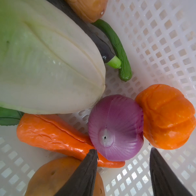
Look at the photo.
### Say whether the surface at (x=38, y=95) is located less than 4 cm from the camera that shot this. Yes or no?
No

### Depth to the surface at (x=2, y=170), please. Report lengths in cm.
~18.3 cm

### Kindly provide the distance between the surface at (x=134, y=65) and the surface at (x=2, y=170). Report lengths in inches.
~9.0 in

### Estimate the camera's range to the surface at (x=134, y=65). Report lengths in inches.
~6.5 in

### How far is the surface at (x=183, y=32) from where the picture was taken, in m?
~0.096 m

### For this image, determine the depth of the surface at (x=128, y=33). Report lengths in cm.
~15.7 cm

